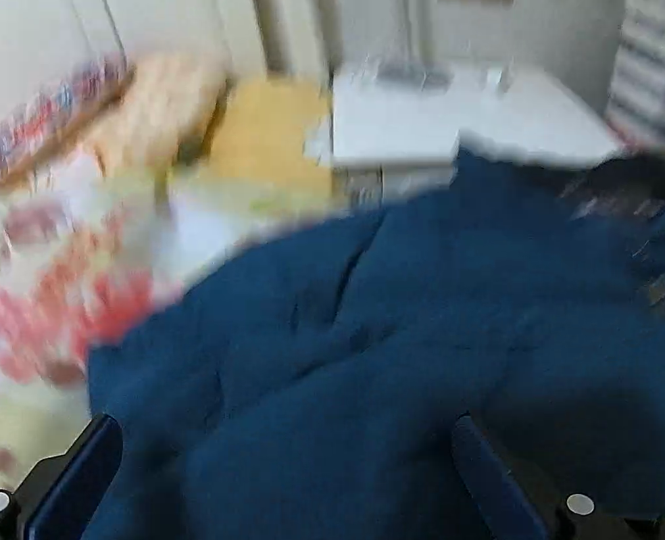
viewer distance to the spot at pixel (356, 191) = 64.6cm
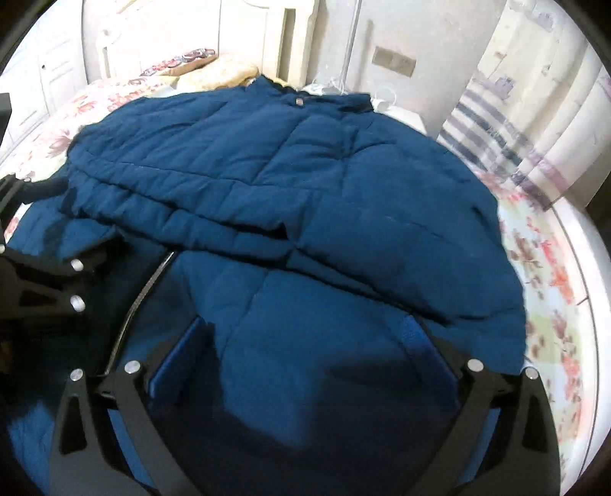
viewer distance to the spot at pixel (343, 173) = 13.2cm
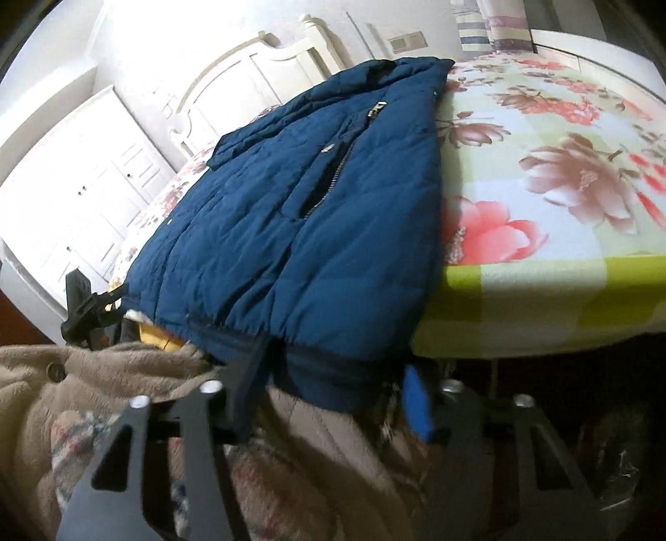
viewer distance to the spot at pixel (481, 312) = 9.3cm
